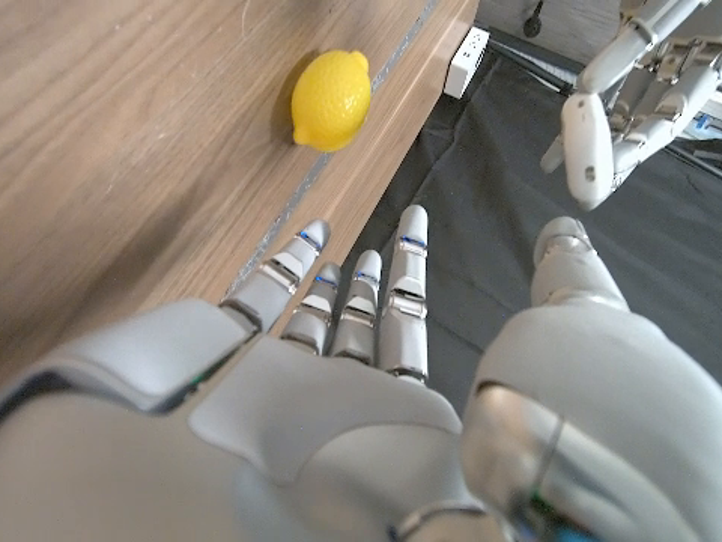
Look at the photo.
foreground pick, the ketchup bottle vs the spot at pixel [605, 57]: not in the image
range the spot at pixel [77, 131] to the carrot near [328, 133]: not in the image
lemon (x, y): [331, 100]
